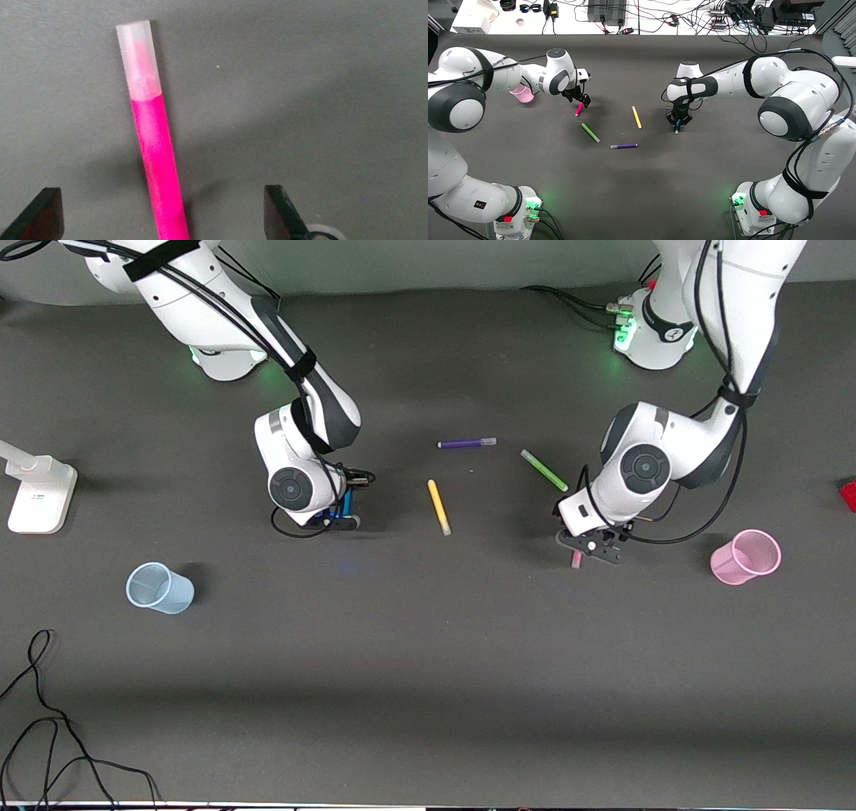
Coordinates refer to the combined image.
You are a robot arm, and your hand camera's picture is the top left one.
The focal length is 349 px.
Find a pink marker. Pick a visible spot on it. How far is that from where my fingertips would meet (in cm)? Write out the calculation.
Where the fingertips would meet: at (164, 209), depth ≈ 16.4 cm
Pink marker: at (152, 155), depth ≈ 17.0 cm
Ahead = object depth − fingertip depth = 17.0 − 16.4 = 0.6 cm
Right of the fingertips ≈ -0.7 cm
Down from the fingertips ≈ -2.5 cm
Total distance = √(ahead² + right² + down²) = √(0.6² + (-0.7)² + (-2.5)²) = 2.7 cm
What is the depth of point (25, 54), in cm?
16.6
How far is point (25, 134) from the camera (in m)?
0.17
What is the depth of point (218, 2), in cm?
16.5
